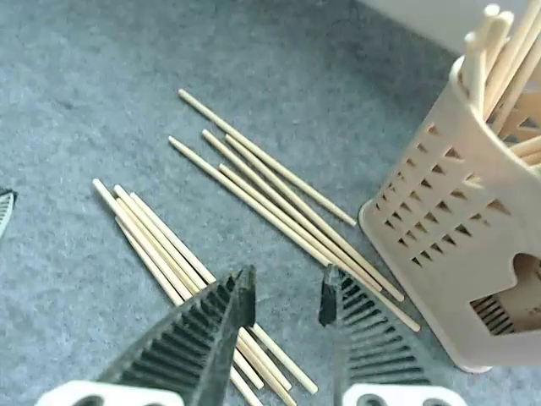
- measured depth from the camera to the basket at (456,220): 20.0 cm
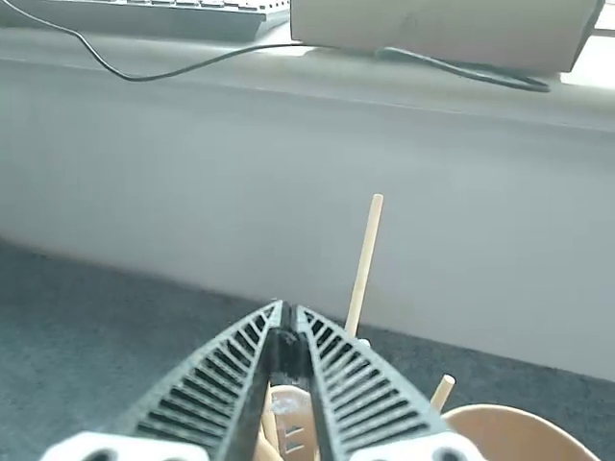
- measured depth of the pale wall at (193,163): 40.2 cm
